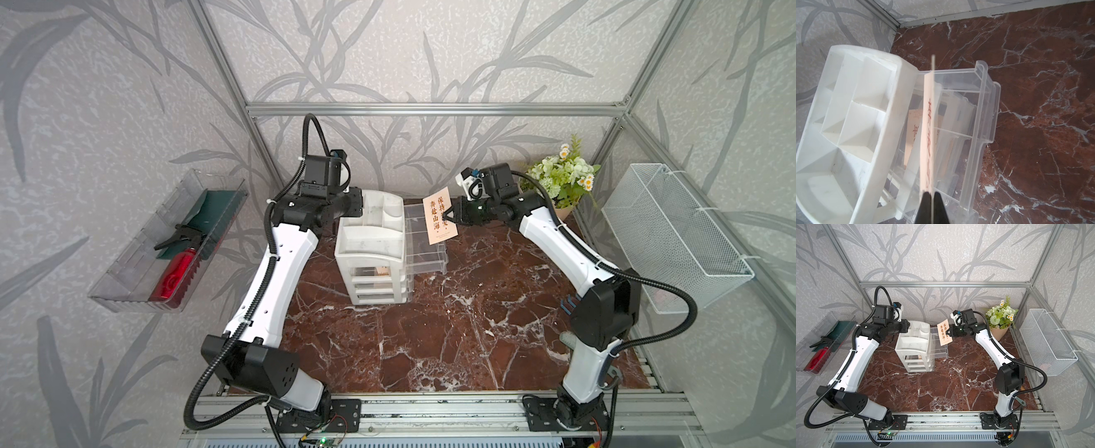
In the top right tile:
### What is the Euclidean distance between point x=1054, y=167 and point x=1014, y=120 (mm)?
95

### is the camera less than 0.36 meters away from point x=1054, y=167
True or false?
True.

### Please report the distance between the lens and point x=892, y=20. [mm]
638

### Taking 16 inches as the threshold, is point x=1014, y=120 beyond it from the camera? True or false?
False.

